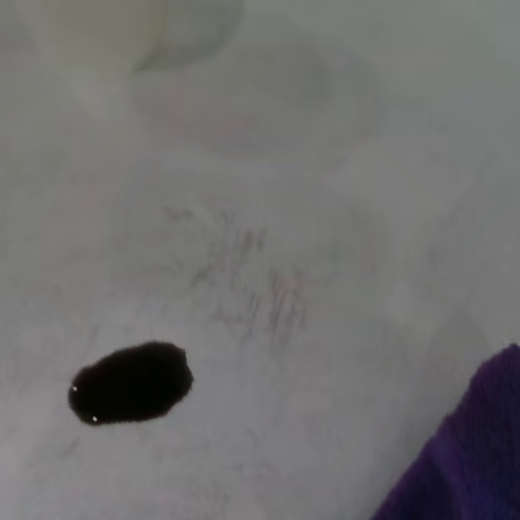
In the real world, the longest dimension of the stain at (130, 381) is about 4 centimetres.
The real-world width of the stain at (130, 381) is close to 3 centimetres.
